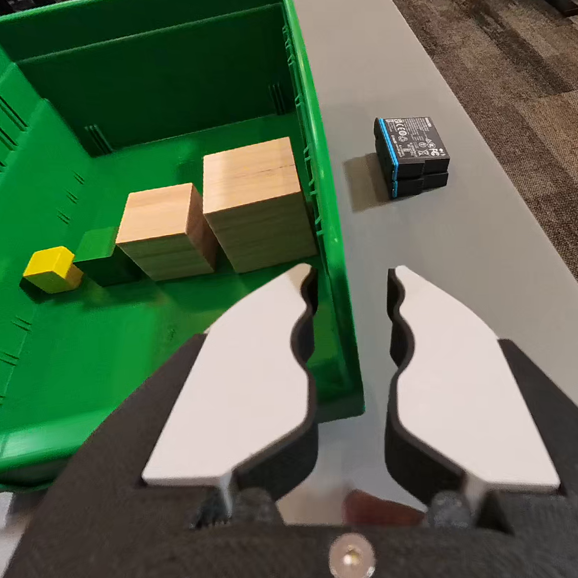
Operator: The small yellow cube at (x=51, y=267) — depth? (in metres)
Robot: 0.259 metres
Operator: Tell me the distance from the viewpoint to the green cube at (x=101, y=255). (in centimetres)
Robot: 24.6 centimetres
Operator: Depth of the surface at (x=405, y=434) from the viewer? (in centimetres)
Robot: 6.9 centimetres
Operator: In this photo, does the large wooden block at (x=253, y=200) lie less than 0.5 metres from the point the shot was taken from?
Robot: yes
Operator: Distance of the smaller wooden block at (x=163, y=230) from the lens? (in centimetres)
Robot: 22.3 centimetres
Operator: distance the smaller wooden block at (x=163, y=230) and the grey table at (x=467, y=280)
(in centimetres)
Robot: 16.8 centimetres
